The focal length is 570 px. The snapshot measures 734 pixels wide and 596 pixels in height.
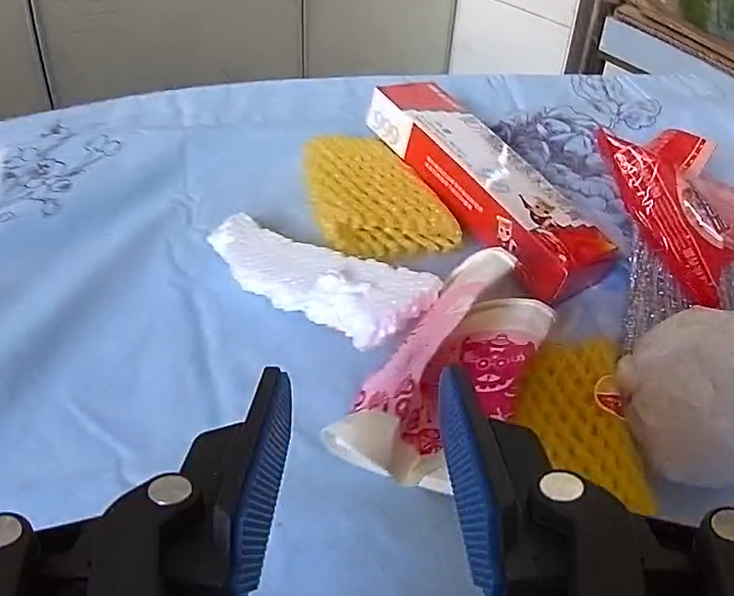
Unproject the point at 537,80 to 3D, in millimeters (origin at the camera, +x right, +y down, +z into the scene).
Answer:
(113, -141, 346)

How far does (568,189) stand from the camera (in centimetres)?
29.1

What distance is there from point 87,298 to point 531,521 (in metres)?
0.196

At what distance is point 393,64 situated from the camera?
99.0 centimetres

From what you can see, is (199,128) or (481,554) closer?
(481,554)

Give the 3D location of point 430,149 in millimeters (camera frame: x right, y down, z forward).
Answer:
(29, -67, 252)

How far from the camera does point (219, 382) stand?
198 millimetres

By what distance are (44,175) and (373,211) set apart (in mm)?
166

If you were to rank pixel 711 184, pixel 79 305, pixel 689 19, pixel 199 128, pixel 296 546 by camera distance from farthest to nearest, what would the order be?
pixel 689 19 → pixel 199 128 → pixel 711 184 → pixel 79 305 → pixel 296 546

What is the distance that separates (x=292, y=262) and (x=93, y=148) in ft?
0.444

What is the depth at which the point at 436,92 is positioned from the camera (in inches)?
11.07

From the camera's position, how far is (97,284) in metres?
0.221

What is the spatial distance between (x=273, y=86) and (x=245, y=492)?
0.280m

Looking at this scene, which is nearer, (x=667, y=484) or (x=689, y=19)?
(x=667, y=484)

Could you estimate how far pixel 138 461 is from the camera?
0.569 feet

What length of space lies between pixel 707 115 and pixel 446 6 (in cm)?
78.8

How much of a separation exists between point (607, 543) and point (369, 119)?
0.250 metres

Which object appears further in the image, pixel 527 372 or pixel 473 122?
pixel 473 122

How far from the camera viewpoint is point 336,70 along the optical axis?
89.9cm

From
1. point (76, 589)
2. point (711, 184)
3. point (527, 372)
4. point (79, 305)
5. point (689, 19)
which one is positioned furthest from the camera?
point (689, 19)

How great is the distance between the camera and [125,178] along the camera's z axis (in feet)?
0.845

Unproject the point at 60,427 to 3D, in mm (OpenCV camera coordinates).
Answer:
(-106, 47, 177)

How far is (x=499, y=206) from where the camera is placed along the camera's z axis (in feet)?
0.750
